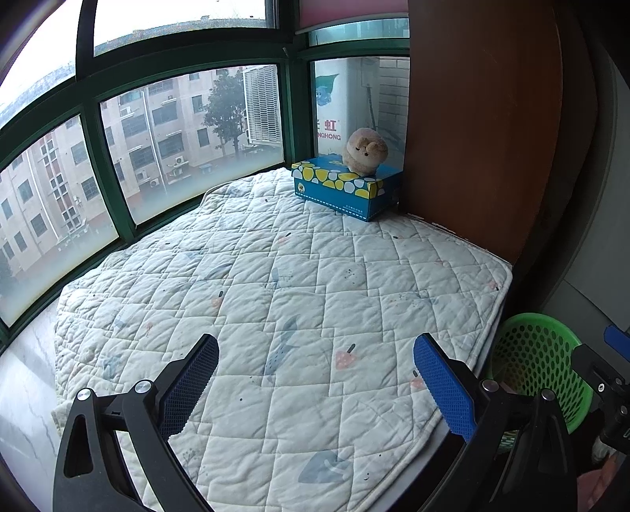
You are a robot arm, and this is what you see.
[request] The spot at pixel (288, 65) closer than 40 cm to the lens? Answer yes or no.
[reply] No
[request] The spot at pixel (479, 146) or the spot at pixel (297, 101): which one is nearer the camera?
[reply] The nearer one is the spot at pixel (479, 146).
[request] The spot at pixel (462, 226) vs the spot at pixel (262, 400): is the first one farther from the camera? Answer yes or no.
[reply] Yes
